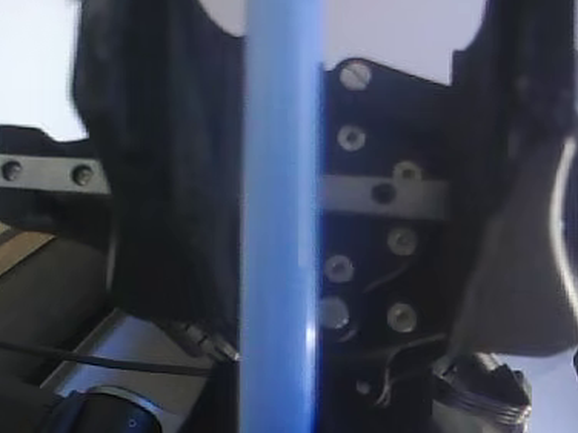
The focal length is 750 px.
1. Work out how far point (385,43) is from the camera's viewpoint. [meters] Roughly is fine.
That's 1.12 meters.
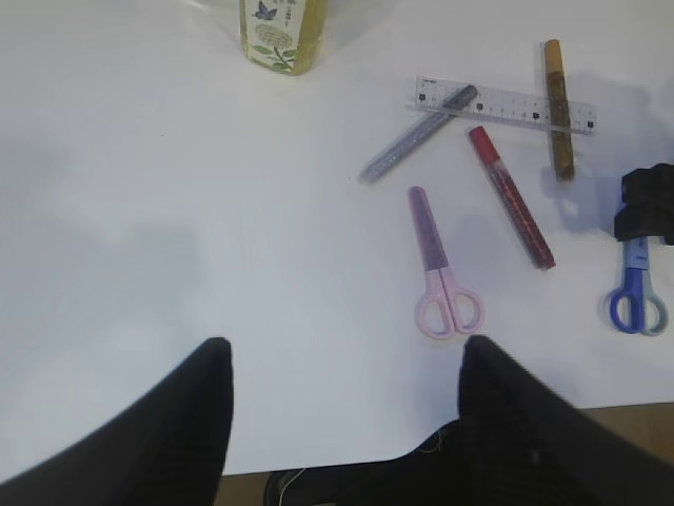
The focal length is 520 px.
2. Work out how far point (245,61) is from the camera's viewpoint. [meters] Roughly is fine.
That's 0.43 meters.
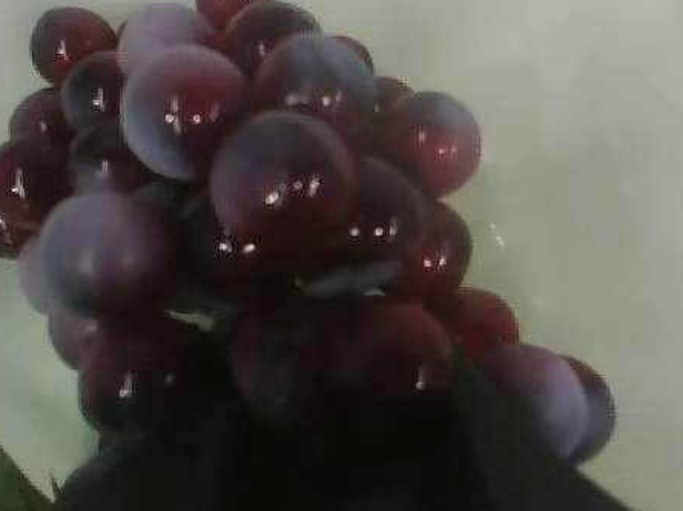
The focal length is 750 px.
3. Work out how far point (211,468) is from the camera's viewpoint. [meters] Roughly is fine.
That's 0.08 meters.
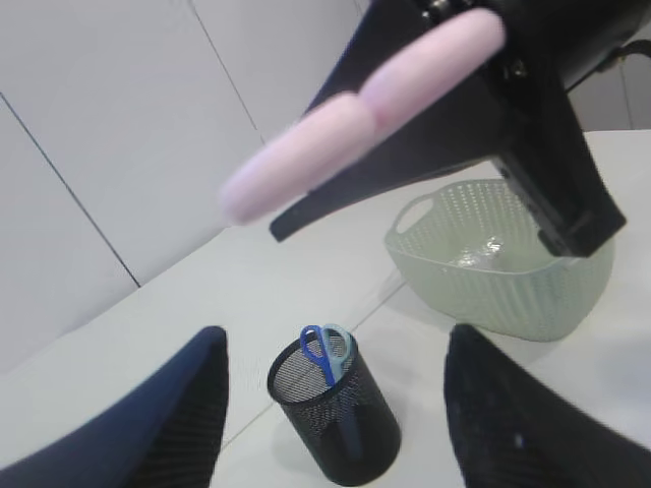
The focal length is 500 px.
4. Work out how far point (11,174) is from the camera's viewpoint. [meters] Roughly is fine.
That's 0.86 meters.
